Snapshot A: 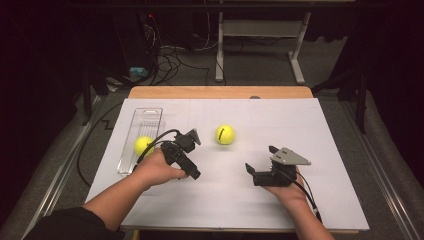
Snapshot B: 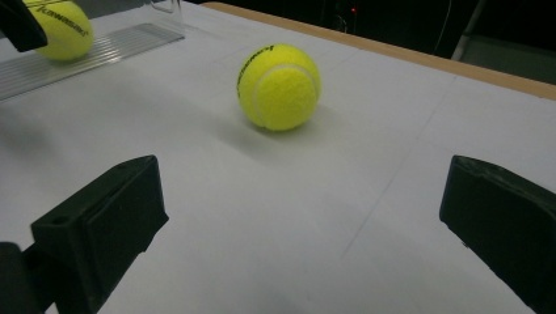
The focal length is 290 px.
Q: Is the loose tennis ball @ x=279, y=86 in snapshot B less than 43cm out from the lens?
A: yes
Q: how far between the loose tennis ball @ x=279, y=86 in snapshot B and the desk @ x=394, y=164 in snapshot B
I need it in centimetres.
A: 10.1cm
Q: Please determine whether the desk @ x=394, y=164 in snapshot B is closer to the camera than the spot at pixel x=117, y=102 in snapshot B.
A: yes
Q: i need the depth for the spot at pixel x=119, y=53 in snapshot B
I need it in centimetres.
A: 34.7cm
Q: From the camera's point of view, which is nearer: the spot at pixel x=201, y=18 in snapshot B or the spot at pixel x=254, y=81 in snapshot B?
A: the spot at pixel x=254, y=81 in snapshot B
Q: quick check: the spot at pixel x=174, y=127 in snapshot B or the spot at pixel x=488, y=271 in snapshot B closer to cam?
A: the spot at pixel x=488, y=271 in snapshot B
